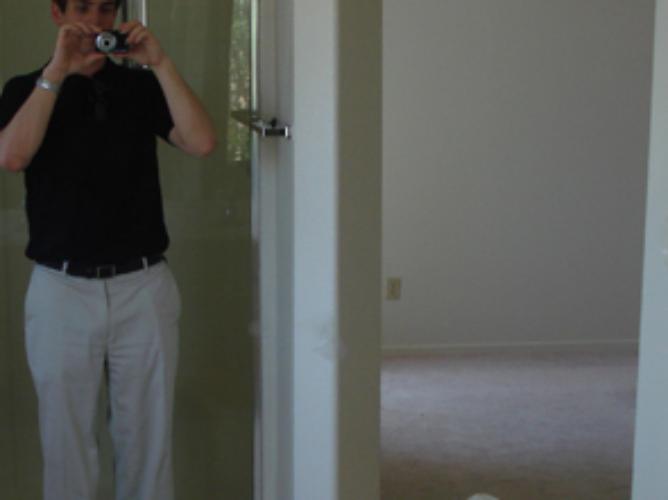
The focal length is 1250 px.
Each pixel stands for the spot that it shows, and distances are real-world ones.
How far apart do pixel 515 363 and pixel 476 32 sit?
41 centimetres

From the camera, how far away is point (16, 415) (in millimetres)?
1613

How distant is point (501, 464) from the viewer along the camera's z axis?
167 cm

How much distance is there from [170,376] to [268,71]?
419 mm

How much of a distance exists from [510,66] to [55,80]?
57 cm

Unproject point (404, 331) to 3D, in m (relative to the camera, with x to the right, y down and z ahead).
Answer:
(0.09, 0.11, 1.64)

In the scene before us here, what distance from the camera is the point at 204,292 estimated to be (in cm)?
164

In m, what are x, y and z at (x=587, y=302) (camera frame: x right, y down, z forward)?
(0.33, 0.07, 1.66)

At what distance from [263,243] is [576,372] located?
0.45 meters

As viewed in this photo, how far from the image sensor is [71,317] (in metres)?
1.62

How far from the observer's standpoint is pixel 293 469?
1646mm

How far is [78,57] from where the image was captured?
1.59 meters

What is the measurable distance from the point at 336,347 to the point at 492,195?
0.28m

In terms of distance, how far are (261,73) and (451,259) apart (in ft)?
1.11

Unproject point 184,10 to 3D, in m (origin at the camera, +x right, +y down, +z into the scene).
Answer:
(-0.19, -0.30, 1.60)

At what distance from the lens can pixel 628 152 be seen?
5.42 ft

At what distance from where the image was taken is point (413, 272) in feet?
5.31

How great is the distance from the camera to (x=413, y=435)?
5.37 ft
